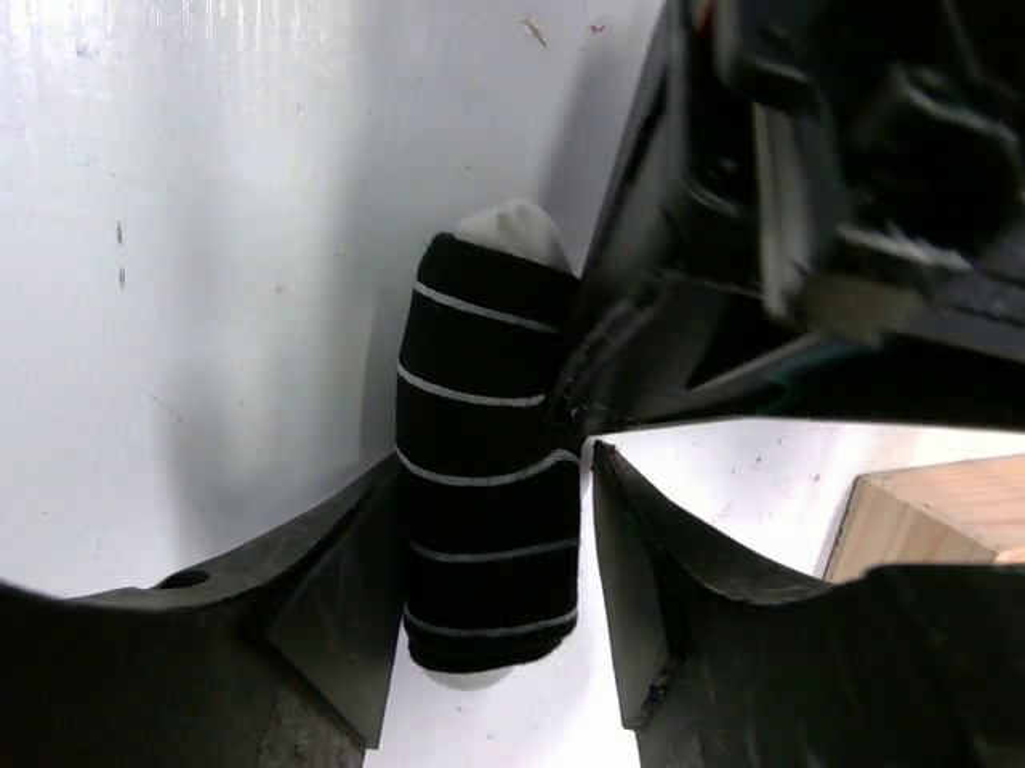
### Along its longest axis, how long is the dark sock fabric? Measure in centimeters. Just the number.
8.5

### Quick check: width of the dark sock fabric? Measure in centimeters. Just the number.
3.6

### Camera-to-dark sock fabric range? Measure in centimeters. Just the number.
12.3

